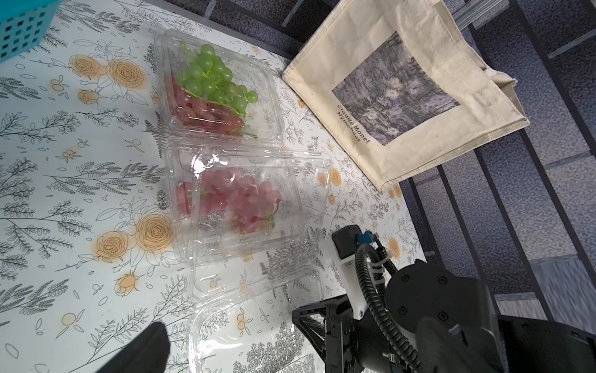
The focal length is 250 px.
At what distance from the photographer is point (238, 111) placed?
361 millimetres

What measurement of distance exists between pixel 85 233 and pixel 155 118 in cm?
15.2

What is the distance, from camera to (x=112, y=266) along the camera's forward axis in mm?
247

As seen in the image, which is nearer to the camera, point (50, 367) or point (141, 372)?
point (141, 372)

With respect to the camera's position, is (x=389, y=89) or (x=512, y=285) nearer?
(x=389, y=89)

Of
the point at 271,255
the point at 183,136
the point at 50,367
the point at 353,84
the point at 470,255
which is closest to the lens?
the point at 50,367

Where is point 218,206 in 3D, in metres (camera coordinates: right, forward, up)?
(-0.101, 0.320, -0.023)

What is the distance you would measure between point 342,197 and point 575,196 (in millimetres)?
470

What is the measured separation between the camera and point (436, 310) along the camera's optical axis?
0.635 feet

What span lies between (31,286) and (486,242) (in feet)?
2.680

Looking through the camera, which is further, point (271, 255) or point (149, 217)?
point (271, 255)

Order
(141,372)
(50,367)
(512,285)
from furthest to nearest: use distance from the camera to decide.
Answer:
(512,285), (50,367), (141,372)

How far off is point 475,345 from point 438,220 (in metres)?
0.616

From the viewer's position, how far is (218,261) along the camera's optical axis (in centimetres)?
31.9

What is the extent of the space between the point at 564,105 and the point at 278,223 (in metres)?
0.634

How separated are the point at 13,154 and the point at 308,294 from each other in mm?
373

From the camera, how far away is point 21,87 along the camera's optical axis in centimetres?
24.3

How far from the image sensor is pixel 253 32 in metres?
0.537

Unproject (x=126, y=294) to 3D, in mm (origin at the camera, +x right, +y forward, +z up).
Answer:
(-170, 247, -100)

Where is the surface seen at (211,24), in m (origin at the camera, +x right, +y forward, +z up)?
(-0.159, 0.462, 0.279)

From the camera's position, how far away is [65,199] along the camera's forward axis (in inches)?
9.41

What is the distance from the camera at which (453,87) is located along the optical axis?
0.415 metres

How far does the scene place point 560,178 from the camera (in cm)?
55.5
